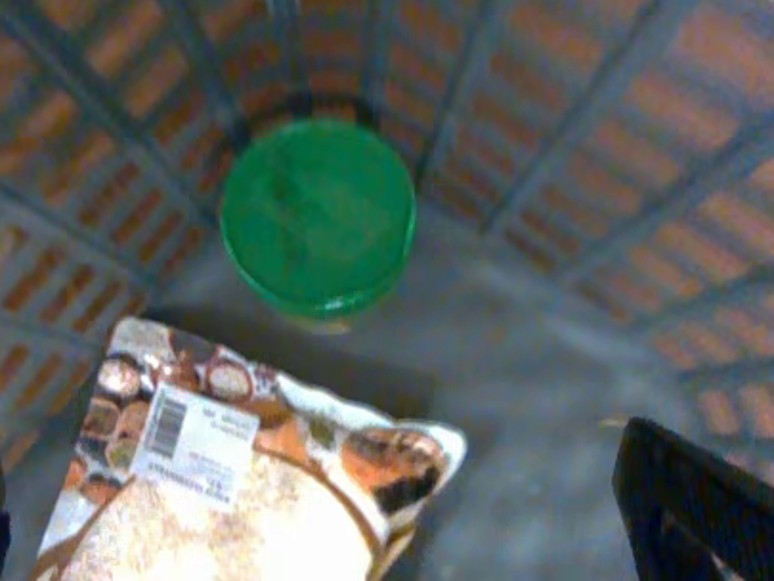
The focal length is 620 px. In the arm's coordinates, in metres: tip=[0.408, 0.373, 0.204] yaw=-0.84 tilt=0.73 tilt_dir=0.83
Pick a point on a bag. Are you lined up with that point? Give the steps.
Bag: at (249, 478)
Where the gripper would land, going straight down: (345, 429)
Offset right in the image: about -0.039 m
Offset up in the image: about -0.020 m
Image right, in the arm's axes = (cos(yaw), sin(yaw)) = (cos(-0.84), sin(-0.84)) = (0.667, -0.745)
Image up, in the arm's axes = (-sin(yaw), cos(yaw)) = (0.745, 0.667)
Move = offset right * image right + offset up * image up = -0.039 * (0.667, -0.745) + (-0.020) * (0.745, 0.667) = (-0.041, 0.016) m
New position = tip + move = (0.408, 0.373) + (-0.041, 0.016) = (0.367, 0.389) m
Length of the move = sqrt((-0.041)^2 + 0.016^2) = 0.044 m
Lined up (within 0.02 m)? 0.044 >= 0.02, so no
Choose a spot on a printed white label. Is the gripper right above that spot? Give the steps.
Printed white label: at (193, 455)
Where the gripper would land, going straight down: (345, 429)
Offset right in the image: about -0.064 m
Offset up in the image: about -0.011 m
Image right, in the arm's axes = (cos(yaw), sin(yaw)) = (cos(-0.84), sin(-0.84)) = (0.667, -0.745)
Image up, in the arm's axes = (-sin(yaw), cos(yaw)) = (0.745, 0.667)
Move = offset right * image right + offset up * image up = -0.064 * (0.667, -0.745) + (-0.011) * (0.745, 0.667) = (-0.051, 0.040) m
New position = tip + move = (0.408, 0.373) + (-0.051, 0.040) = (0.357, 0.413) m
Length of the move = sqrt((-0.051)^2 + 0.040^2) = 0.065 m
Lined up (within 0.02 m)? 0.065 >= 0.02, so no
